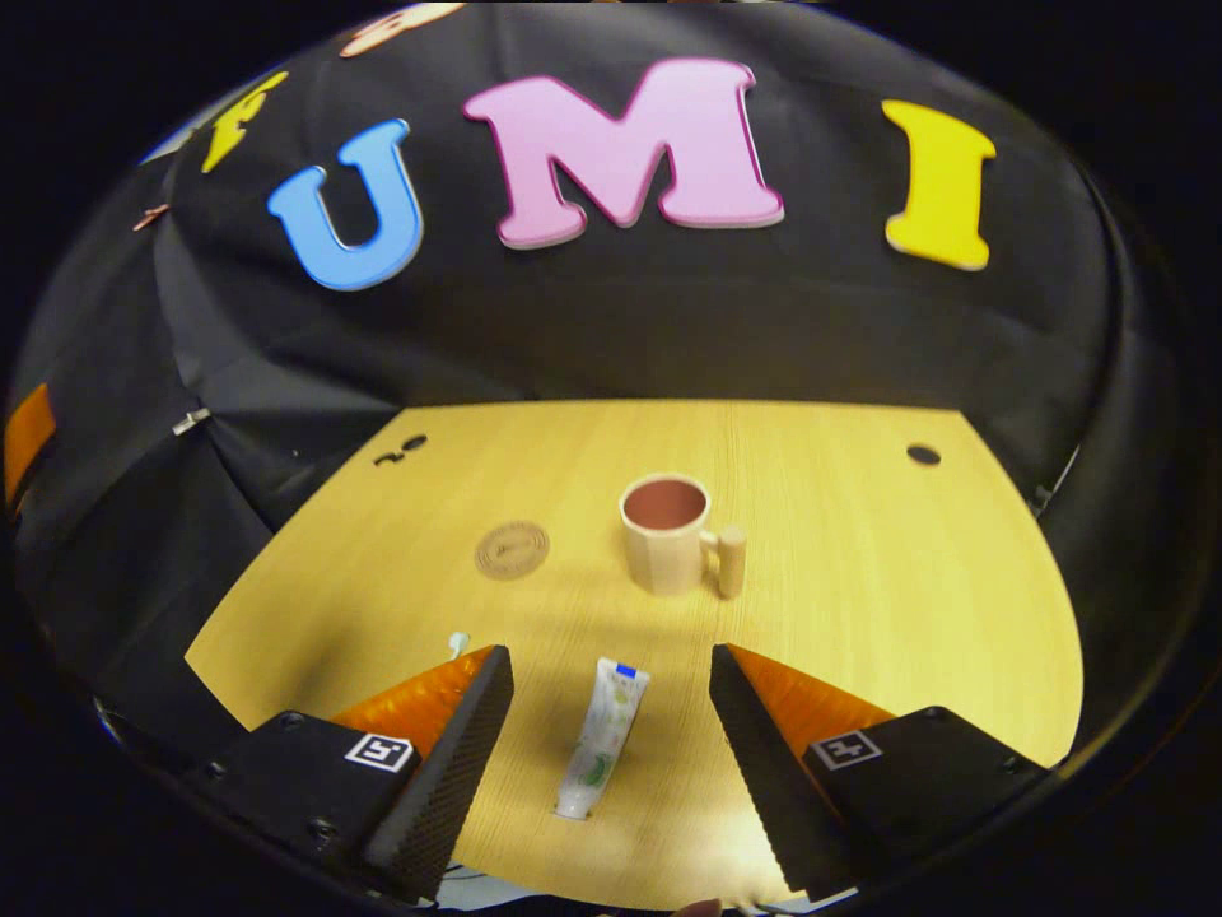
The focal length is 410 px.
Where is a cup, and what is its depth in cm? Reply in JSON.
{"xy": [665, 504], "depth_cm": 38.8}
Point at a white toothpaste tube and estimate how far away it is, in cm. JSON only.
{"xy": [620, 683], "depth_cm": 30.4}
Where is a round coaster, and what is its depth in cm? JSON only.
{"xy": [512, 549], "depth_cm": 46.7}
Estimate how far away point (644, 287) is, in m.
0.53
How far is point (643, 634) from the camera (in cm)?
34.7
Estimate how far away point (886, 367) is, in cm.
55.0
